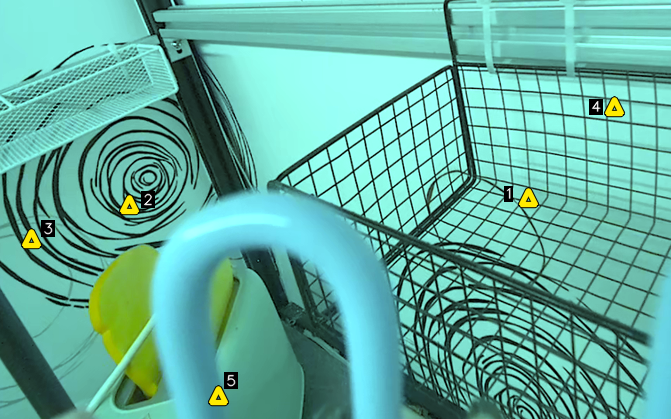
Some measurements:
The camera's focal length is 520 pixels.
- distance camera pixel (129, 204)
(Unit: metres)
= 0.713
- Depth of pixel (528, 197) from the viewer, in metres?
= 0.397
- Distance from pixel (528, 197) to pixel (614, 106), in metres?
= 0.122
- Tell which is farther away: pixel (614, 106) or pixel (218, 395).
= pixel (614, 106)
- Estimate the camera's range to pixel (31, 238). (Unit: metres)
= 0.661
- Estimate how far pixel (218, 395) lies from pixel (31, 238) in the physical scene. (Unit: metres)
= 0.669
